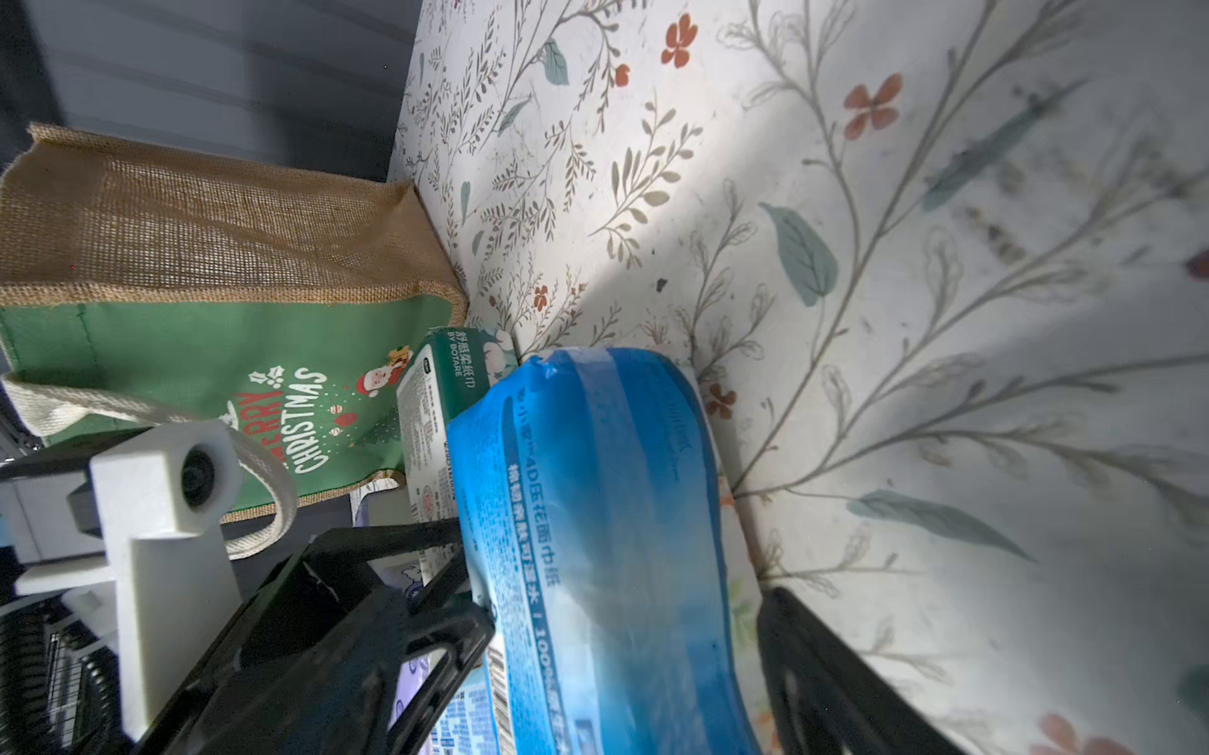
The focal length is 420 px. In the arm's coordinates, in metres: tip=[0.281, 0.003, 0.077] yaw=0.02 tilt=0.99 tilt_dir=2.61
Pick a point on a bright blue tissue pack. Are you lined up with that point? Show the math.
Bright blue tissue pack: pixel (590, 490)
Going straight down, the gripper lands at: (659, 581)
Offset right in the image: about -0.012 m
Offset up in the image: about 0.021 m
Image right, in the arm's axes = (cos(yaw), sin(yaw)) = (cos(0.02), sin(0.02)) = (1.000, 0.020)
Image up, in the arm's axes = (-sin(yaw), cos(yaw)) = (-0.020, 1.000)
Move = offset right * image right + offset up * image up = -0.012 * (1.000, 0.020) + 0.021 * (-0.020, 1.000) = (-0.012, 0.021) m
Goal = tip + move = (0.281, 0.003) + (-0.012, 0.021) = (0.269, 0.024) m
Length of the move = sqrt((-0.012)^2 + 0.021^2) = 0.024 m
Lined up (within 0.02 m)? 0.024 >= 0.02, so no
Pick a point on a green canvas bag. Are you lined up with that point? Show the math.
Green canvas bag: pixel (164, 328)
Going straight down, the gripper lands at: (659, 581)
Offset right in the image: about -0.266 m
Offset up in the image: about 0.070 m
Image right, in the arm's axes = (cos(yaw), sin(yaw)) = (cos(0.02), sin(0.02)) = (1.000, 0.020)
Image up, in the arm's axes = (-sin(yaw), cos(yaw)) = (-0.020, 1.000)
Move = offset right * image right + offset up * image up = -0.266 * (1.000, 0.020) + 0.070 * (-0.020, 1.000) = (-0.267, 0.065) m
Goal = tip + move = (0.281, 0.003) + (-0.267, 0.065) = (0.014, 0.068) m
Length of the move = sqrt((-0.267)^2 + 0.065^2) = 0.275 m
Lined up (within 0.02 m)? 0.275 >= 0.02, so no
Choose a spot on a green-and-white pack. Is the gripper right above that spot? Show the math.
Green-and-white pack: pixel (445, 391)
Going straight down, the gripper lands at: (659, 581)
Offset right in the image: about -0.145 m
Offset up in the image: about 0.038 m
Image right, in the arm's axes = (cos(yaw), sin(yaw)) = (cos(0.02), sin(0.02)) = (1.000, 0.020)
Image up, in the arm's axes = (-sin(yaw), cos(yaw)) = (-0.020, 1.000)
Move = offset right * image right + offset up * image up = -0.145 * (1.000, 0.020) + 0.038 * (-0.020, 1.000) = (-0.146, 0.035) m
Goal = tip + move = (0.281, 0.003) + (-0.146, 0.035) = (0.135, 0.038) m
Length of the move = sqrt((-0.146)^2 + 0.035^2) = 0.150 m
Lined up (within 0.02 m)? 0.150 >= 0.02, so no
